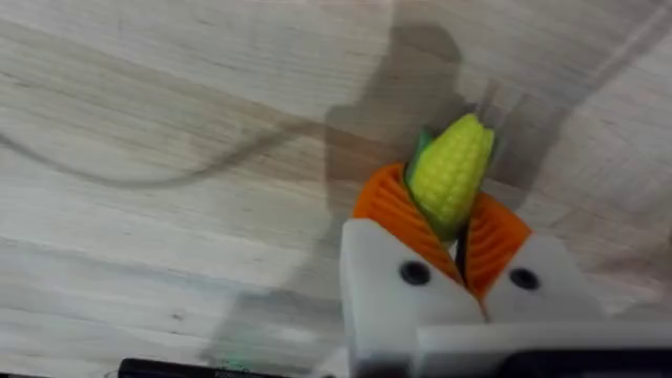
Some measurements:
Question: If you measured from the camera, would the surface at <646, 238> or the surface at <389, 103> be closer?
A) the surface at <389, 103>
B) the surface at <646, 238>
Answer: A

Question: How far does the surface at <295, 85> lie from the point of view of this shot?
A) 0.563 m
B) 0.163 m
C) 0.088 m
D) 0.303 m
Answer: B

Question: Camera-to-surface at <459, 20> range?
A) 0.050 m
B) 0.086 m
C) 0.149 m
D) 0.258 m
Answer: C

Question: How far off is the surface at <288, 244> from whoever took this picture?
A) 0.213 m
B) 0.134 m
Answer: A

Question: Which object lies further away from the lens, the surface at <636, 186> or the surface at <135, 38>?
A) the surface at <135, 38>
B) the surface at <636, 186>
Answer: B

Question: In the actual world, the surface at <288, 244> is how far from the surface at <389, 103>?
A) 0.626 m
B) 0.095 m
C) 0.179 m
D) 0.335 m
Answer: B

